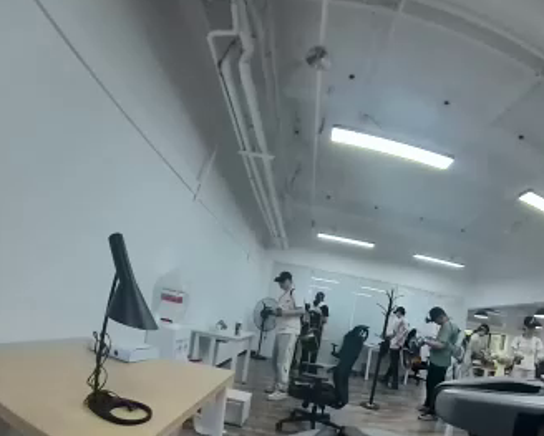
Prompt: If you measured straight from the surface at (161, 368) to the lamp at (121, 302) with a ruler, what would you get?
Response: My estimate is 2.3 feet.

Prompt: What's the camera's distance to the surface at (349, 80)?
Response: 9.2 feet from the camera.

